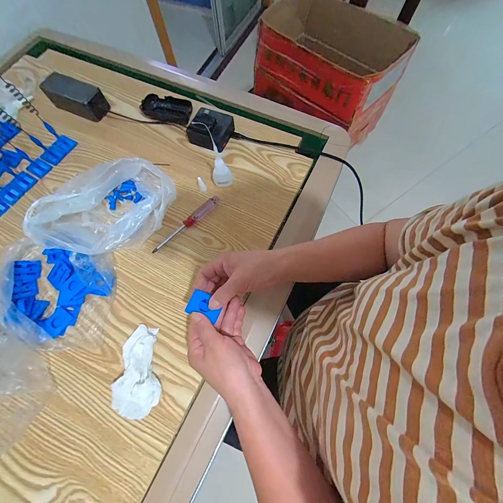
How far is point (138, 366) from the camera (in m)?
0.358
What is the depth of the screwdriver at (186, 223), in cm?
45.5
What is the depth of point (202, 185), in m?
0.466
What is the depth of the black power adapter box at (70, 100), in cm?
54.6
